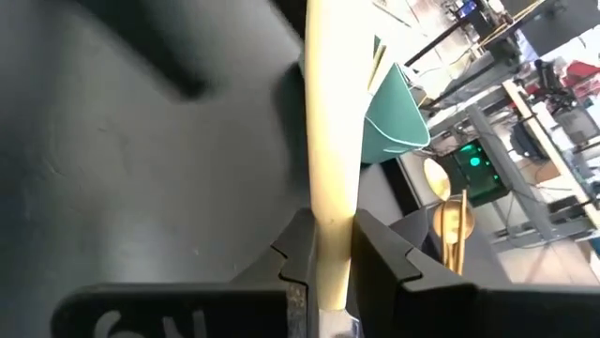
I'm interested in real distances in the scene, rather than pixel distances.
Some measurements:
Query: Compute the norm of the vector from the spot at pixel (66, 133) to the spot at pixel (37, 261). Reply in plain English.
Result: Roughly 8.6 cm in a straight line.
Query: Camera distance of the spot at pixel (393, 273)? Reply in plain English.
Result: I'd say 6.3 cm.
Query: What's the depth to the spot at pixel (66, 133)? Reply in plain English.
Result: Roughly 20.5 cm.
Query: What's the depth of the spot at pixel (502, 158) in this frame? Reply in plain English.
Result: Roughly 244.3 cm.
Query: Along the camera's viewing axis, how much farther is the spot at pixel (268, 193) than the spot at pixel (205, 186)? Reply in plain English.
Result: The gap is 4.1 cm.
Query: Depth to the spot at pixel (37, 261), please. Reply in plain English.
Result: Approximately 16.7 cm.
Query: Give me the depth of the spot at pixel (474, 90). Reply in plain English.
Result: The spot at pixel (474, 90) sits about 304.6 cm away.
